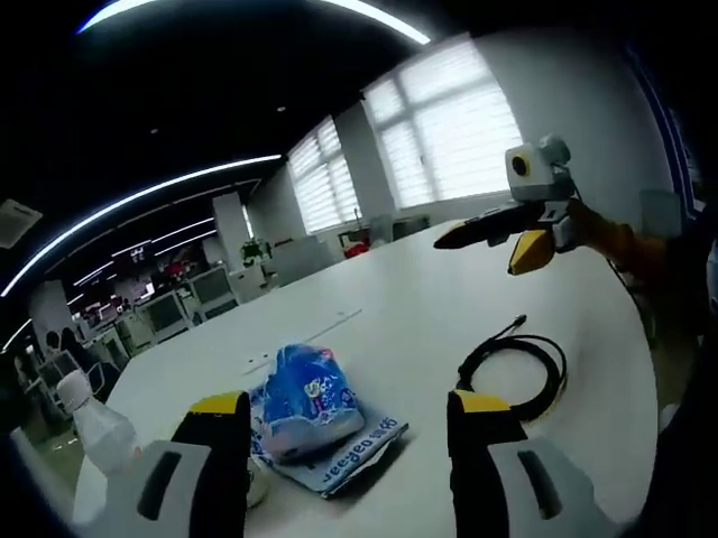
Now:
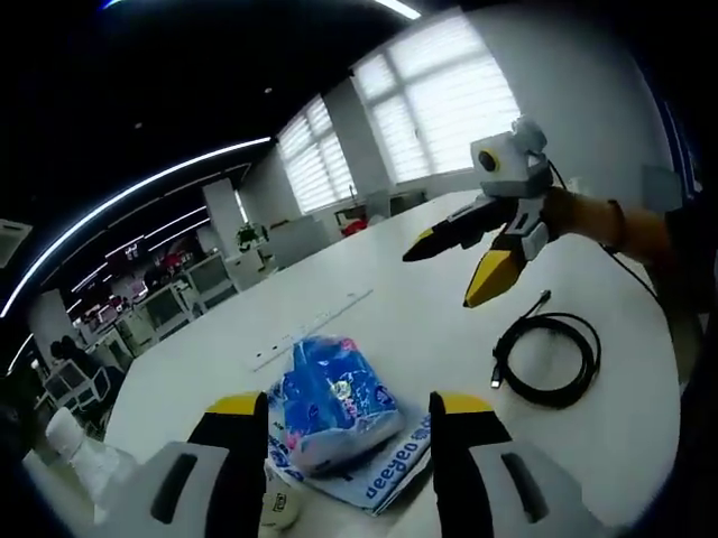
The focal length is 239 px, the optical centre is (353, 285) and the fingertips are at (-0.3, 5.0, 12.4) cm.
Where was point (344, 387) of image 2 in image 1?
[315, 387]
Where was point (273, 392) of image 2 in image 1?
[257, 392]
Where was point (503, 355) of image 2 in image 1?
[467, 372]
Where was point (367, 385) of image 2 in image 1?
[334, 386]
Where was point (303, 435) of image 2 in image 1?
[273, 420]
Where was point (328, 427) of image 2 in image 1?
[294, 414]
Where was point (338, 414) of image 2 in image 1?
[306, 407]
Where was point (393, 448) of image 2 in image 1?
[351, 443]
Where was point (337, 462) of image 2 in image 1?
[303, 451]
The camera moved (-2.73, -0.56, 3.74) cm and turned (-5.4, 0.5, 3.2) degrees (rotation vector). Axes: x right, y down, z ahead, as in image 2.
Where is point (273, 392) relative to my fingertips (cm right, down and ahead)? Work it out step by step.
In image 1: (257, 392)
Lens distortion: too large to triangulate
Depth ≈ 26.3 cm
Right of the camera ≈ -10.0 cm
Down from the camera ≈ 13.4 cm
From the fingertips = (right, down, depth) - fingertips = (-10.0, 13.4, 26.3) - (-0.3, 5.0, 12.4) = (-9.7, 8.4, 13.9) cm
Between the fingers? no
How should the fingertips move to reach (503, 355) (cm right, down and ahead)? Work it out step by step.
In image 1: (467, 372)
Lens distortion: too large to triangulate
Depth ≈ 21.0 cm
Right of the camera ≈ 16.0 cm
Down from the camera ≈ 7.6 cm
From the fingertips = (right, down, depth) - fingertips = (16.0, 7.6, 21.0) - (-0.3, 5.0, 12.4) = (16.3, 2.6, 8.6) cm
Between the fingers? no
